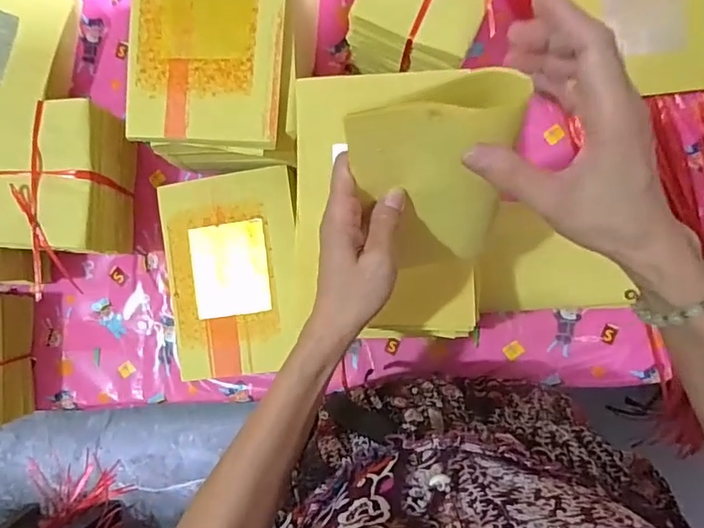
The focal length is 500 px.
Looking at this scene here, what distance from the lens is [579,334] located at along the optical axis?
0.608 meters

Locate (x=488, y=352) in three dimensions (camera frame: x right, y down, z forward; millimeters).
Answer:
(161, 107, 615)

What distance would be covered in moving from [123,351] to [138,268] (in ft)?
0.372

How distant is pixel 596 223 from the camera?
29.9 cm

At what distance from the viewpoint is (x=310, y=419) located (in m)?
0.356

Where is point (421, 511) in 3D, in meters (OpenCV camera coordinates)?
(0.039, 0.141, 0.282)

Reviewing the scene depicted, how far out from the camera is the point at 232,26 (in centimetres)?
50.0

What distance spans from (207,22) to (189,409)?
1130 mm

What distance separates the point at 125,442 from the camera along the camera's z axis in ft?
4.600

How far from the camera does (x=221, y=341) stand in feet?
1.890

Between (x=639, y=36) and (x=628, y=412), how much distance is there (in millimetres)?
514

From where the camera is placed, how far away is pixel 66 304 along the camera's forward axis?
655mm

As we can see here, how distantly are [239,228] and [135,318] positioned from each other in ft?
0.684

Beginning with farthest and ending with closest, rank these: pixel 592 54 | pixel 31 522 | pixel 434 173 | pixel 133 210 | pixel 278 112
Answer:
pixel 31 522
pixel 133 210
pixel 278 112
pixel 434 173
pixel 592 54

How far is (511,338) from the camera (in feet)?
2.015

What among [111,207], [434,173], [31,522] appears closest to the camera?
[434,173]

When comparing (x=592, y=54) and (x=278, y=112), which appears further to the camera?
(x=278, y=112)

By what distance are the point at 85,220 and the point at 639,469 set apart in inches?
22.37

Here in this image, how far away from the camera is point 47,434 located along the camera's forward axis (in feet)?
4.581

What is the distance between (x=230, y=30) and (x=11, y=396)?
0.520 m

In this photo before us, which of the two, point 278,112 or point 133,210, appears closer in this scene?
point 278,112

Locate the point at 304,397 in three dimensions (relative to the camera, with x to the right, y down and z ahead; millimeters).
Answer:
(-34, 95, 349)

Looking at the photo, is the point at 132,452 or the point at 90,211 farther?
the point at 132,452
